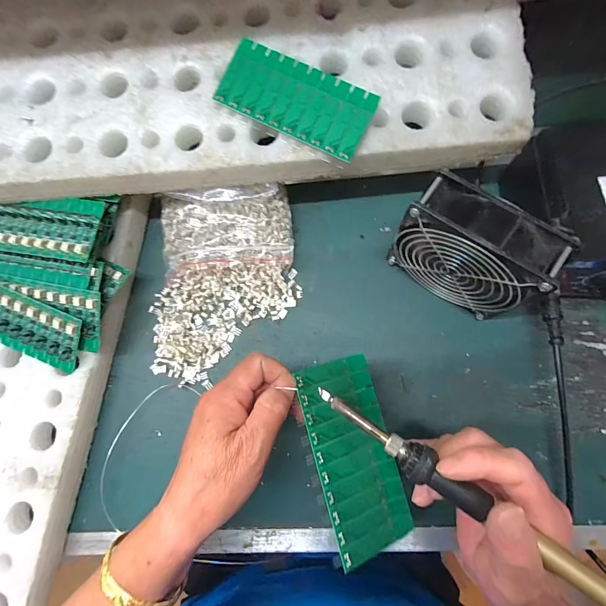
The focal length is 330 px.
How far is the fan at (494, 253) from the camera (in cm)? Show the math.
Endpoints: (404, 214), (556, 291)
Real span ≈ 15.3 cm
Span in pixels = √((556 − 404)² + (291 − 214)²) = 170 px
Depth = focal length × real span / span in pixels = 330 × 15.3 / 170 = 29.7 cm
